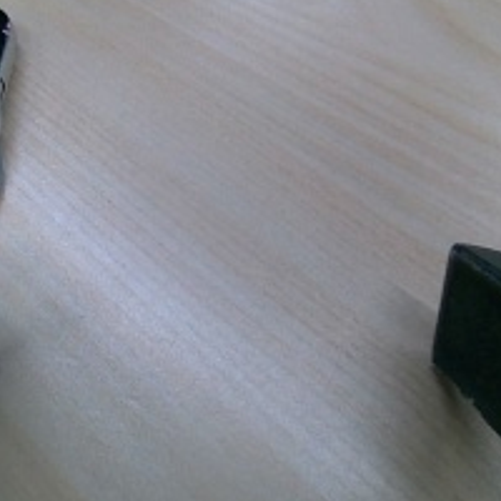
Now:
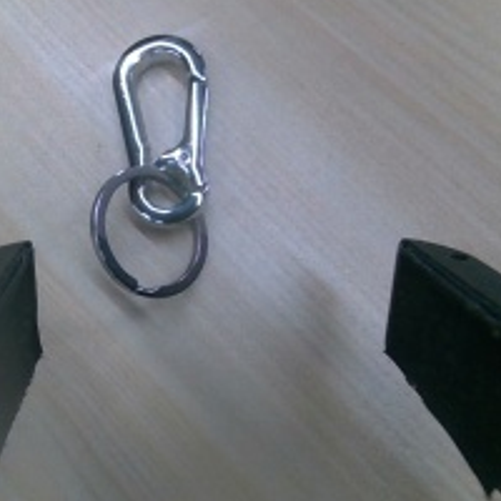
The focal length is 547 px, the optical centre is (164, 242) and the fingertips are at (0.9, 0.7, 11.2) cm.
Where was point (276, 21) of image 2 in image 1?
[92, 1]
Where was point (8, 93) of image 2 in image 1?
out of view
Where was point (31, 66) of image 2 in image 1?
out of view
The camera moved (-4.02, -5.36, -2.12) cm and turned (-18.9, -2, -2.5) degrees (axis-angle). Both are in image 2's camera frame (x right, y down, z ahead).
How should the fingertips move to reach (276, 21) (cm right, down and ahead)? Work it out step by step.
In image 1: (92, 1)
Lens distortion: small
Without the rotation = (92, 1) rotated by (18.9, 2, 2.5) degrees = (114, -264)
Shift in y = -264 - 21 = -285 px
Pixels from centre = -264 - 242 = -506 px
Depth = (focal length × move down - pixels from centre × move ahead) / shift = (547 × (-5.36) - (-506) × (-2.12)) / (-285) = (-2931.92 - 1072.72) / (-285) = -4004.64 / (-285) = 14.1 cm
Right of the camera = (x - centre x) × depth / focal length = (276 - 164) × 14.1 / 547 = 2.9 cm
Down from the camera = (y - centre y) × depth / focal length = (21 - 242) × 14.1 / 547 = -5.7 cm
Offset = (right, down, depth) - fingertips = (2.9, -5.7, 14.1) - (0.9, 0.7, 11.2) = (2.0, -6.4, 2.9) cm
Between the fingers? no
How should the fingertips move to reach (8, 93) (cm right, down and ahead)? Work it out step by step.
In image 1: out of view, so can't triangulate
Depth by eye ≈ 14.0 cm
Right of the camera = (x - centre x) × depth / focal length = (8 - 164) × 14.0 / 547 = -4.0 cm
Down from the camera = (y - centre y) × depth / focal length = (93 - 242) × 14.0 / 547 = -3.8 cm
Offset = (right, down, depth) - fingertips = (-4.0, -3.8, 14.0) - (0.9, 0.7, 11.2) = (-4.9, -4.5, 2.8) cm
Between the fingers? no
